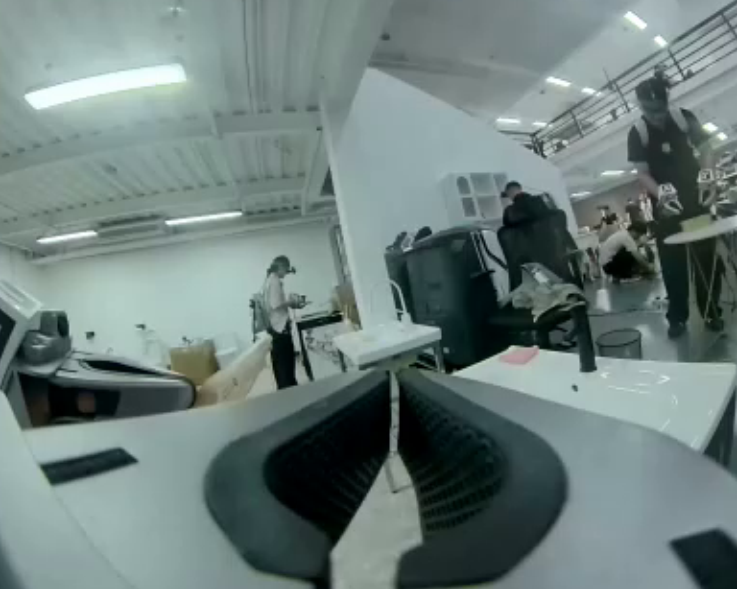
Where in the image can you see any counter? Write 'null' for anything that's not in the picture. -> <632, 390>
